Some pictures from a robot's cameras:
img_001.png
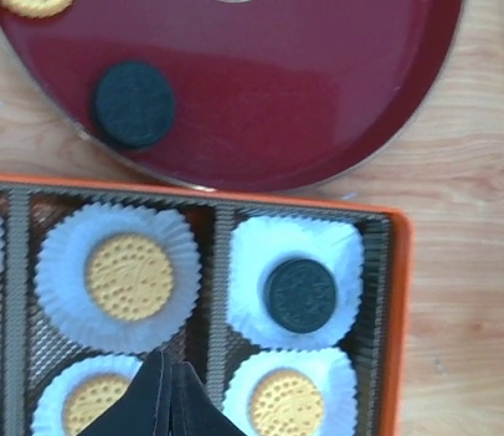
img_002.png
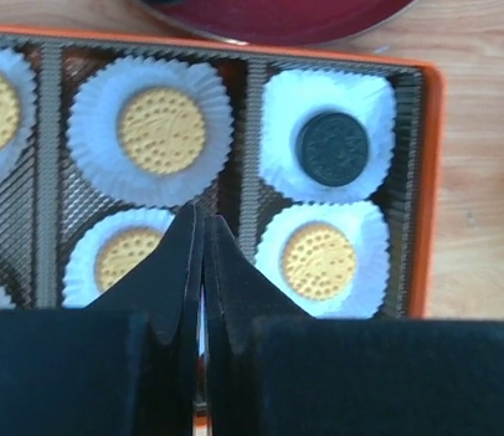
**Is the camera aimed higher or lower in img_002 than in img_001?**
Lower

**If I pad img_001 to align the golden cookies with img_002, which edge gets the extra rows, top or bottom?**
Bottom

